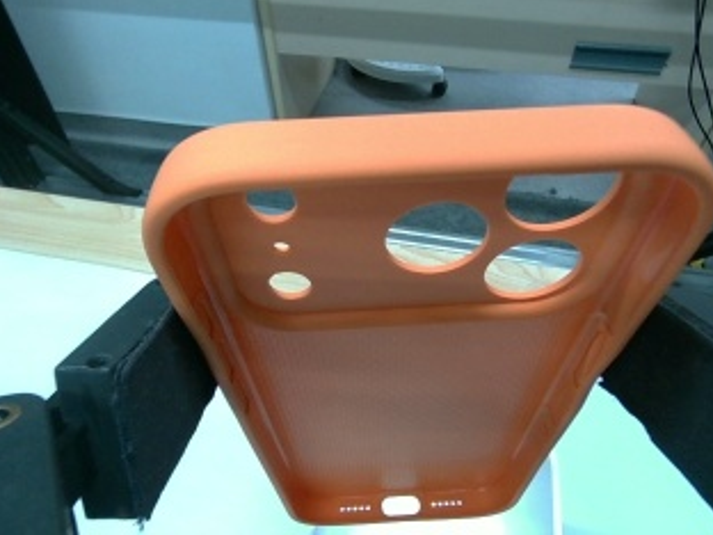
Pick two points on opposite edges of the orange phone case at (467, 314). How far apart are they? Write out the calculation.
Physical size ≈ 6.9 cm
Opposite edges: (190, 328), (653, 305)
Size in the image = √((653 − 190)² + (328 − 305)²) = 464 px
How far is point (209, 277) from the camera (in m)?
0.075
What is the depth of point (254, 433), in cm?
10.6
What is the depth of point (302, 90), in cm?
164.5
